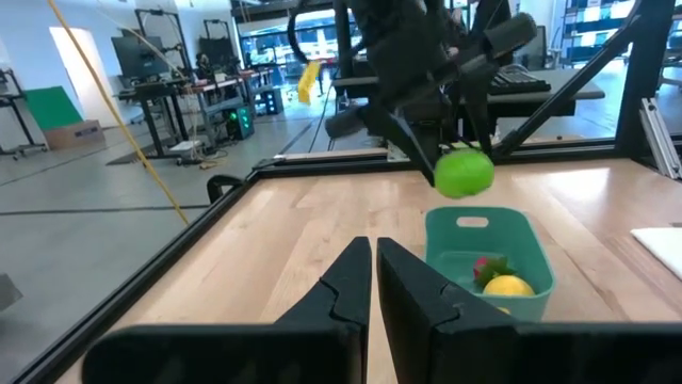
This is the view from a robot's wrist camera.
<question>quick one: x, y, z of the yellow lemon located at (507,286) from the camera in cm? axes x right, y down, z forward.</question>
<answer>(13.6, 7.6, 28.5)</answer>
<question>How many cm is the ball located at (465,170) from the camera along each axis? The axes are x right, y down, z forward; give signed x, y, z.</question>
<answer>(9.8, -2.0, 27.8)</answer>
